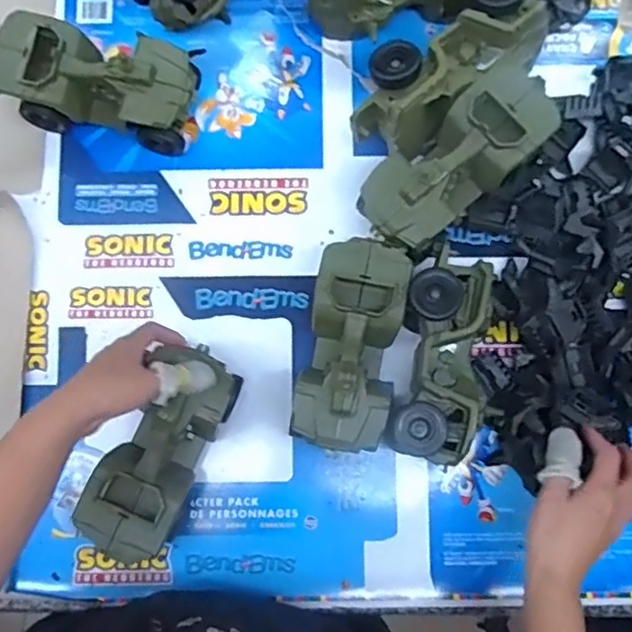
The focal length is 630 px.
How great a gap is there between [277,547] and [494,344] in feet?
0.906

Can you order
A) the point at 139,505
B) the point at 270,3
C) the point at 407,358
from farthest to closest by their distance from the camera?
the point at 270,3, the point at 407,358, the point at 139,505

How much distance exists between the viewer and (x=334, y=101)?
63.3 centimetres

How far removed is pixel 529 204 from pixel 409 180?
0.450ft

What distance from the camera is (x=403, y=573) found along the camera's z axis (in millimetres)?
547

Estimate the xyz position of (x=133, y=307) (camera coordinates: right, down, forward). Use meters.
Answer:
(-0.173, -0.005, 0.594)

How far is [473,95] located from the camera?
1.812 feet

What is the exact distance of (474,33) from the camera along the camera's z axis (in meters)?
0.575

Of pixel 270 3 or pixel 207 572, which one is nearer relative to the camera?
pixel 207 572

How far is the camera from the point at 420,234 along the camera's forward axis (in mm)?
543

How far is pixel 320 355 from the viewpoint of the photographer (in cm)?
56.5

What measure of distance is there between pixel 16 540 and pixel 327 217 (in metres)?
0.386

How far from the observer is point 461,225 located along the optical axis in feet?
1.972

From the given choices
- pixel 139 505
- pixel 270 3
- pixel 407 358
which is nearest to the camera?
pixel 139 505

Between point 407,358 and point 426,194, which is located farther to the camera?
point 407,358

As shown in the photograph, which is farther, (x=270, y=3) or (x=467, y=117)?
(x=270, y=3)

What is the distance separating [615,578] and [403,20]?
570 mm

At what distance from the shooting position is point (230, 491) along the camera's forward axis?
0.564m

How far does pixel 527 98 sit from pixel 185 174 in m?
0.317

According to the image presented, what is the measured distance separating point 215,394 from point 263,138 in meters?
0.267

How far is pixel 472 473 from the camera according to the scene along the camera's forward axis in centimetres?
57.4

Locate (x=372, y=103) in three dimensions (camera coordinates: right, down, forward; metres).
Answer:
(0.048, -0.182, 0.566)

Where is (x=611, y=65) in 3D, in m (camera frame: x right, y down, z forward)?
(0.265, -0.222, 0.593)
